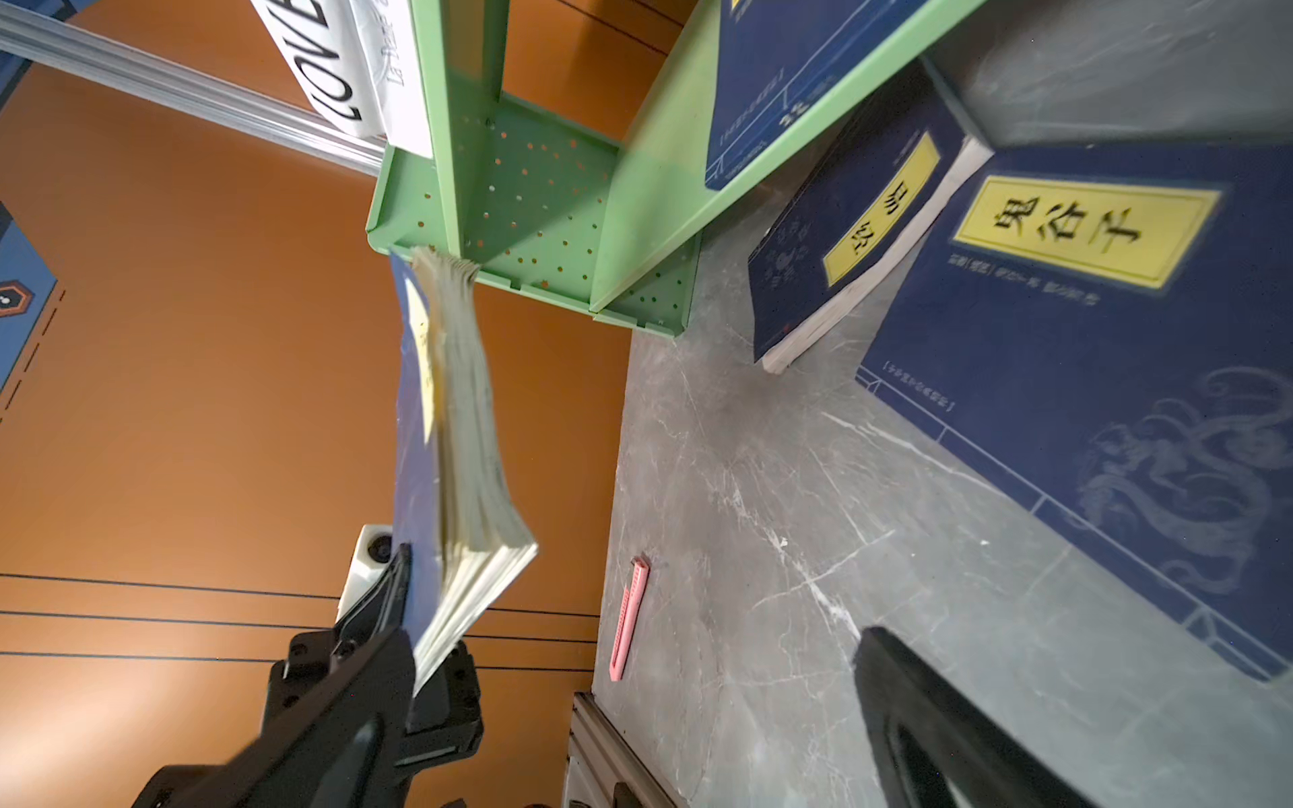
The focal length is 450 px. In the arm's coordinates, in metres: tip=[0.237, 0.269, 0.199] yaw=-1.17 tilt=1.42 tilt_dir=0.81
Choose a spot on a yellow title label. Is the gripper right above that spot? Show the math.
Yellow title label: pixel (1111, 231)
Where the gripper would land: (1160, 690)
Gap right in the image: about 0.072 m (as if seen from straight overhead; perspective puts the point's pixel left of the landing spot)
Gap up in the image: about 0.132 m
Image right, in the arm's axes = (cos(yaw), sin(yaw)) = (cos(-1.17), sin(-1.17)) = (0.390, -0.921)
Image up, in the arm's axes = (-sin(yaw), cos(yaw)) = (0.921, 0.390)
Move = gap right * image right + gap up * image up = 0.072 * (0.390, -0.921) + 0.132 * (0.921, 0.390) = (0.150, -0.015) m
New position = tip + move = (0.237, 0.269) + (0.150, -0.015) = (0.387, 0.254) m
Distance to move = sqrt(0.150^2 + (-0.015)^2) = 0.151 m
Lined up (within 0.02 m)? 0.151 >= 0.02, so no
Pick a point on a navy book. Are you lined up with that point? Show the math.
Navy book: pixel (788, 46)
Where the gripper would land: (1160, 690)
Gap right in the image: about 0.064 m (as if seen from straight overhead; perspective puts the point's pixel left of the landing spot)
Gap up in the image: about 0.199 m
Image right, in the arm's axes = (cos(yaw), sin(yaw)) = (cos(-1.17), sin(-1.17)) = (0.390, -0.921)
Image up, in the arm's axes = (-sin(yaw), cos(yaw)) = (0.921, 0.390)
Move = gap right * image right + gap up * image up = 0.064 * (0.390, -0.921) + 0.199 * (0.921, 0.390) = (0.208, 0.019) m
New position = tip + move = (0.237, 0.269) + (0.208, 0.019) = (0.445, 0.288) m
Distance to move = sqrt(0.208^2 + 0.019^2) = 0.209 m
Lined up (within 0.02 m)? 0.209 >= 0.02, so no
